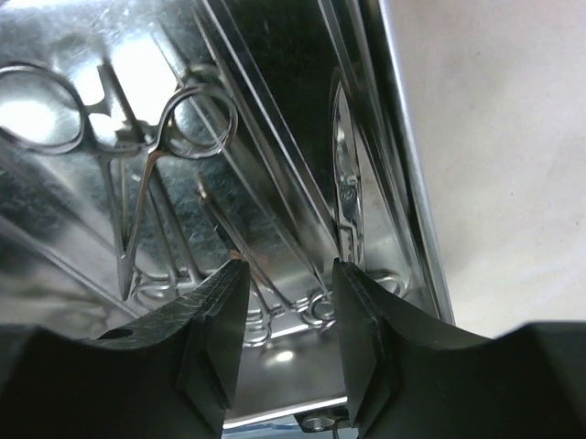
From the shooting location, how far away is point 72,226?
144mm

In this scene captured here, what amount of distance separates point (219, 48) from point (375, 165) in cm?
6.8

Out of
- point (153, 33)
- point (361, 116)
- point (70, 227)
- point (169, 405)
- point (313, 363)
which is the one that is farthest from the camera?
point (313, 363)

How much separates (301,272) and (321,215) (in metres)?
0.038

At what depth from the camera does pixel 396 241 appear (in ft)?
0.549

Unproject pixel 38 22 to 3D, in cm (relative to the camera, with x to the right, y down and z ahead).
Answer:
(-6.6, -5.1, 9.3)

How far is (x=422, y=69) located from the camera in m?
0.110

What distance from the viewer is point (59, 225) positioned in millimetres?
143

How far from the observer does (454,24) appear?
102 mm

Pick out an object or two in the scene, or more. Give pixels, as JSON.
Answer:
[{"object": "ring-handled forceps", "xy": [151, 142]}]

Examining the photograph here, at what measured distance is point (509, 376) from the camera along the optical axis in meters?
0.035

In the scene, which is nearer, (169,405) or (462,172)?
(169,405)

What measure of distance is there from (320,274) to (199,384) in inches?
4.34

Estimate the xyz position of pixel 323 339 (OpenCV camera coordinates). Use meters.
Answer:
(0.019, 0.072, 0.213)

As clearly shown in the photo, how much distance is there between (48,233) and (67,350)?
5.20 inches

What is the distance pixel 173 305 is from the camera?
0.093m

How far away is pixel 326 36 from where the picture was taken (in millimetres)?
102

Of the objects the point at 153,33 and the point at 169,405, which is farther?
the point at 153,33
